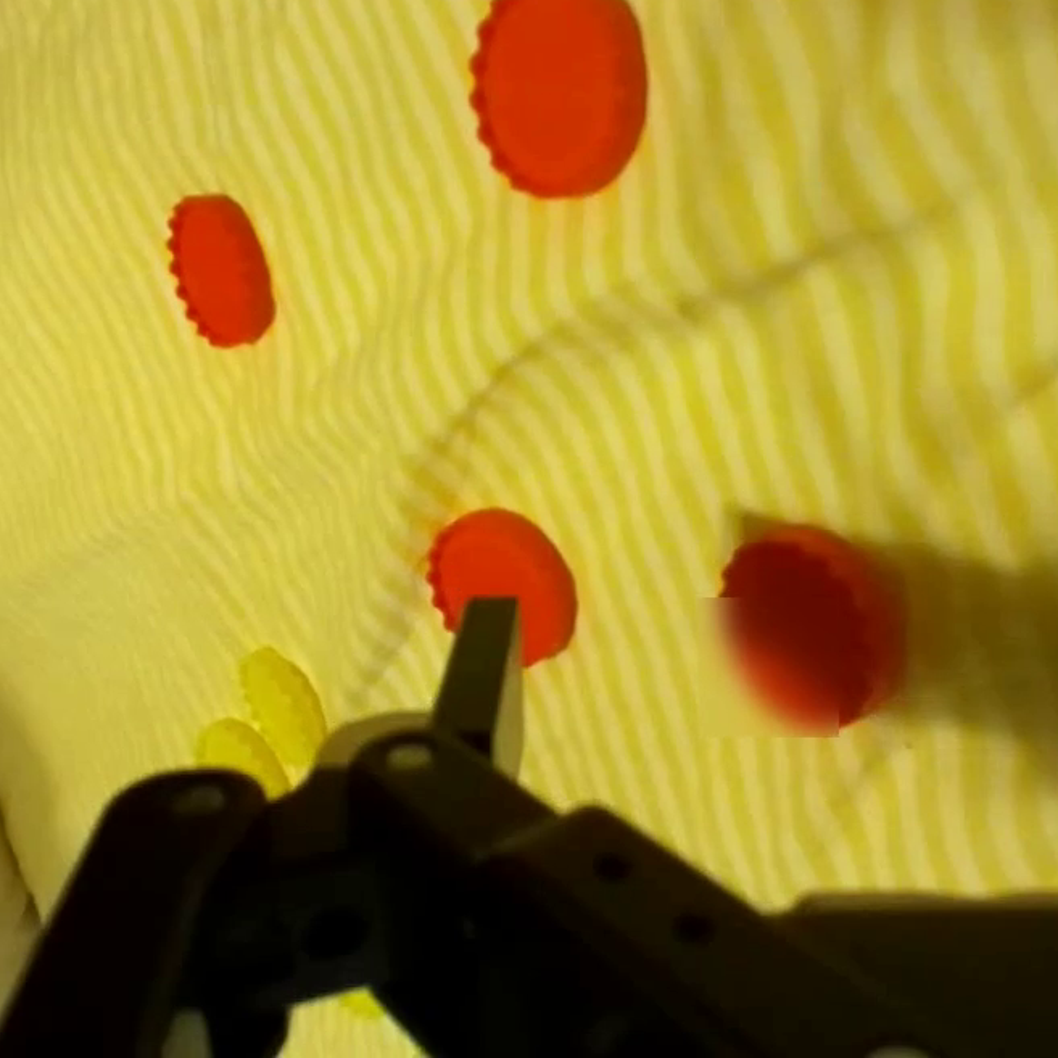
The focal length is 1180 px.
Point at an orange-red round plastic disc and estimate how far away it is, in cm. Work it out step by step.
Location: (815, 627)
Edges: (768, 527), (856, 720)
Size in the image = √((856 − 768)² + (720 − 527)²) = 212 px
Real size ≈ 3.2 cm
Depth = focal length × real size / size in the image = 1180 × 3.2 / 212 = 17.8 cm
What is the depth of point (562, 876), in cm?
9.0
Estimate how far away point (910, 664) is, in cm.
17.3
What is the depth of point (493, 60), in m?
0.187
